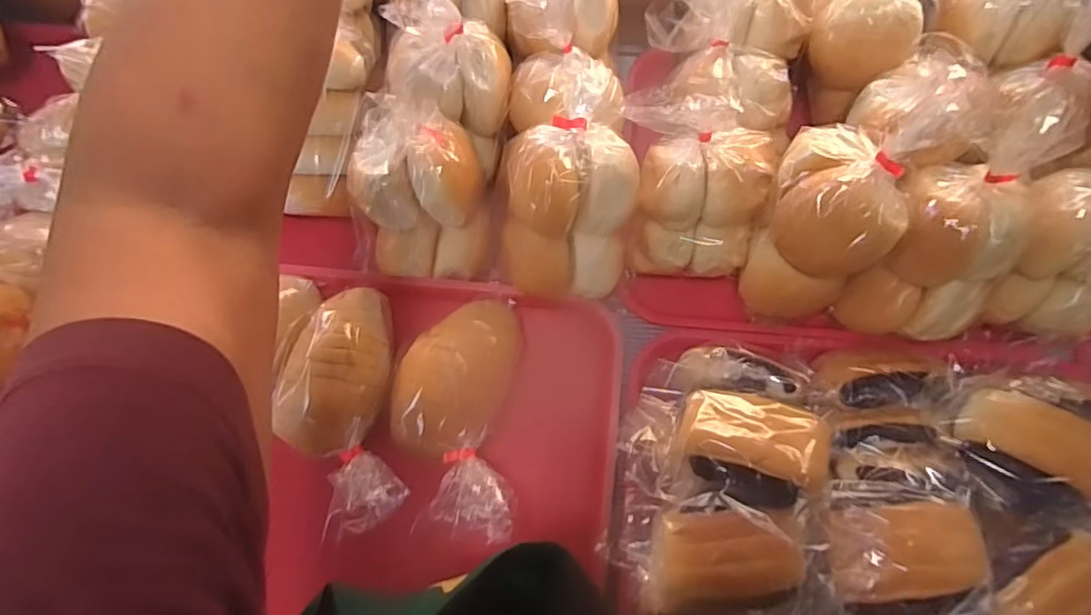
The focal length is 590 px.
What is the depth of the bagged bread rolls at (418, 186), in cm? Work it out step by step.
Opposite edges: (416, 100), (416, 277)
Physical size ~ 14.6 cm
Apparent size = 277 - 100 = 177 px
Distance from the camera = focal length * physical size / apparent size = 590 * 14.6 / 177 = 48.7 cm
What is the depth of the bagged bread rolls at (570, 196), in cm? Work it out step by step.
Opposite edges: (570, 117), (570, 296)
Physical size ~ 15.1 cm
Apparent size = 296 - 117 = 179 px
Distance from the camera = focal length * physical size / apparent size = 590 * 15.1 / 179 = 49.8 cm
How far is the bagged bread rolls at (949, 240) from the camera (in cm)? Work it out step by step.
Opposite edges: (953, 163), (953, 336)
Physical size ~ 14.1 cm
Apparent size = 336 - 163 = 173 px
Distance from the camera = focal length * physical size / apparent size = 590 * 14.1 / 173 = 48.1 cm
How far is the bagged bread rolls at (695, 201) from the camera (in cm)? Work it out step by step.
Opposite edges: (630, 268), (777, 138)
Physical size ~ 17.0 cm
Apparent size = sqrt((777 - 630)**2 + (268 - 138)**2) = 196 px
Distance from the camera = focal length * physical size / apparent size = 590 * 17.0 / 196 = 51.2 cm
